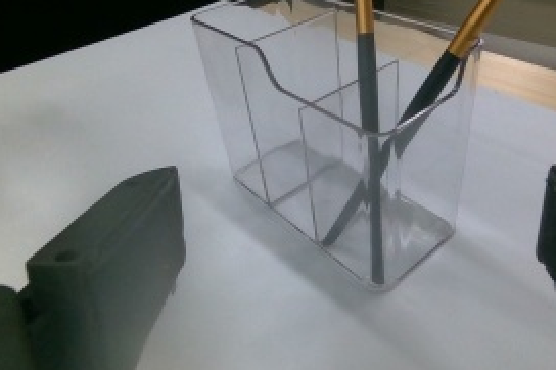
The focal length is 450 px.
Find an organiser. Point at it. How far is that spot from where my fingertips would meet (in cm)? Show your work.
Where the fingertips would meet: at (357, 186), depth ≈ 11.2 cm
Organiser: at (276, 37), depth ≈ 20.4 cm
Forward = object depth - fingertip depth = 20.4 - 11.2 = 9.2 cm
Right of the fingertips ≈ -3.0 cm
Down from the fingertips ≈ -6.3 cm
Straight-line distance = √(forward² + right² + down²) = √(9.2² + (-3.0)² + (-6.3)²) = 11.5 cm
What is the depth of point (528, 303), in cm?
18.8
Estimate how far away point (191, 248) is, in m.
0.23
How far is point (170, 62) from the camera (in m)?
0.43
